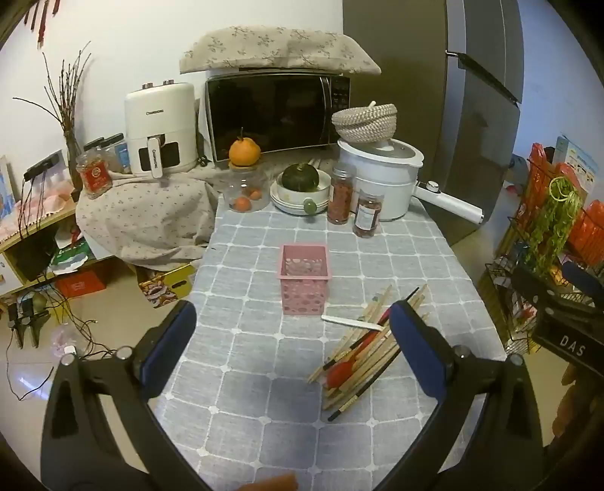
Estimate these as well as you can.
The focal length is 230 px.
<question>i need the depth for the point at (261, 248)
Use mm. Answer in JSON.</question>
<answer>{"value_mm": 510}</answer>
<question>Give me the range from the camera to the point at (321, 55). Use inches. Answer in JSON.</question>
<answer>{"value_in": 20.2}</answer>
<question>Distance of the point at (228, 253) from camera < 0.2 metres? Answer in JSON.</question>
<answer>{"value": false}</answer>
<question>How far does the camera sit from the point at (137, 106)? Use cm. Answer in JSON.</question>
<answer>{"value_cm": 46.8}</answer>
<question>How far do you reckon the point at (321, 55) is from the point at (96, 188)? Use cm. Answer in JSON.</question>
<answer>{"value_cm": 79.6}</answer>
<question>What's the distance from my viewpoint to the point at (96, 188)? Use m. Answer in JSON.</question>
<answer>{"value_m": 0.527}</answer>
